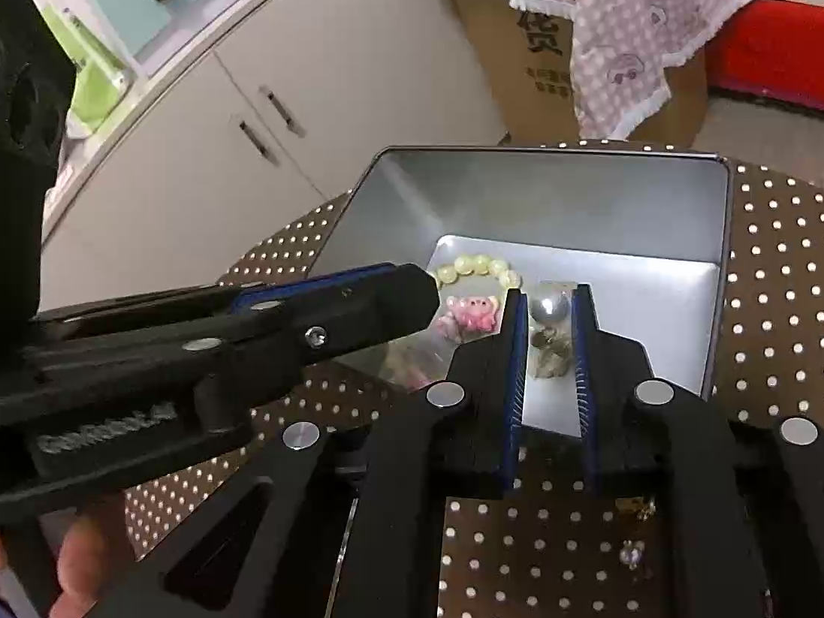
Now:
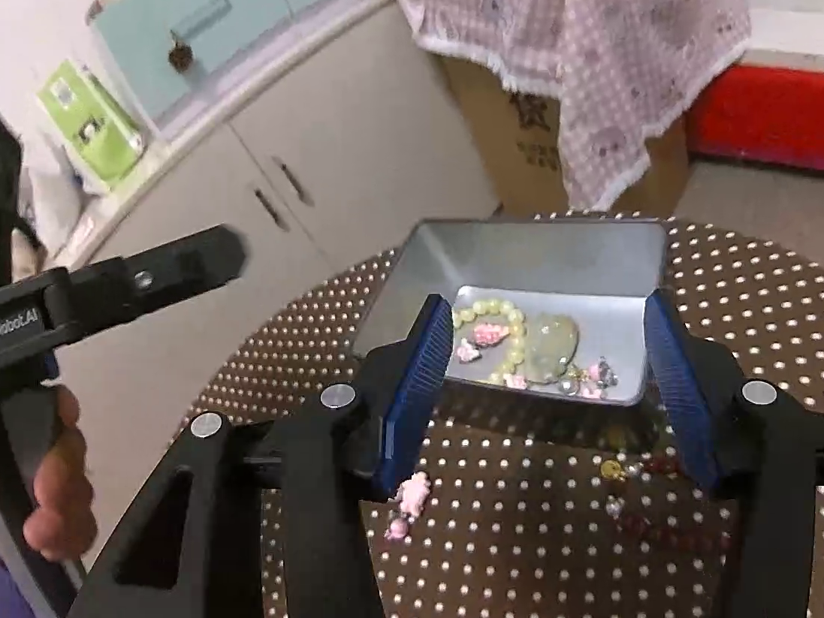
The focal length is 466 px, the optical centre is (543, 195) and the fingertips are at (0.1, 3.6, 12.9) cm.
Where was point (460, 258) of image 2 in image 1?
[438, 198]
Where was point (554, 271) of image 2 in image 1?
[562, 221]
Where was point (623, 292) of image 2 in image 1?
[656, 252]
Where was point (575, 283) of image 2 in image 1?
[591, 238]
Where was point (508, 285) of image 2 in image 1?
[501, 237]
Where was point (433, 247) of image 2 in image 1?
[401, 183]
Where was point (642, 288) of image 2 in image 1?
[683, 248]
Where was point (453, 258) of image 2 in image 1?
[428, 198]
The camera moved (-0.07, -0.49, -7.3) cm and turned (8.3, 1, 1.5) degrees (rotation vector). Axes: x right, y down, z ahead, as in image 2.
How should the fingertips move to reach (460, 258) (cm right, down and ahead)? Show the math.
Match in image 1: (438, 198)
Lens distortion: small
With the camera's turn undone = (438, 198) rotated by (-8.3, -1, -1.5) degrees = (429, 269)
Shift in x = 429 − 460 = -31 px
Pixels from centre = 429 − 543 = -114 px
Depth = (focal length × move right − pixels from centre × move ahead) / shift = (466 × (-0.07) − (-114) × (-7.3)) / (-31) = (-32.62 − 832.2) / (-31) = -864.82 / (-31) = 27.9 cm
Right of the camera = (x − centre x) × depth / focal length = (460 − 543) × 27.9 / 466 = -5.0 cm
Down from the camera = (y − centre y) × depth / focal length = (258 − 195) × 27.9 / 466 = 3.8 cm
Offset = (right, down, depth) − fingertips = (-5.0, 3.8, 27.9) − (0.1, 3.6, 12.9) = (-5.1, 0.2, 15.0) cm
Is that point where the fingertips would close? no
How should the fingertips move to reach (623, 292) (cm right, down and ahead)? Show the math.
Match in image 1: (656, 252)
Lens distortion: small
With the camera's turn undone = (656, 252) rotated by (-8.3, -1, -1.5) degrees = (653, 319)
Shift in x = 653 − 623 = 30 px
Pixels from centre = 653 − 543 = 110 px
Depth = (focal length × move right − pixels from centre × move ahead) / shift = (466 × (-0.07) − 110 × (-7.3)) / 30 = (-32.62 − (-803)) / 30 = 770.38 / 30 = 25.7 cm
Right of the camera ≈ 4.6 cm
Down from the camera ≈ 5.5 cm
Offset = (right, down, depth) − fingertips = (4.6, 5.5, 25.7) − (0.1, 3.6, 12.9) = (4.5, 1.9, 12.8) cm
Is that point where the fingertips would close? no
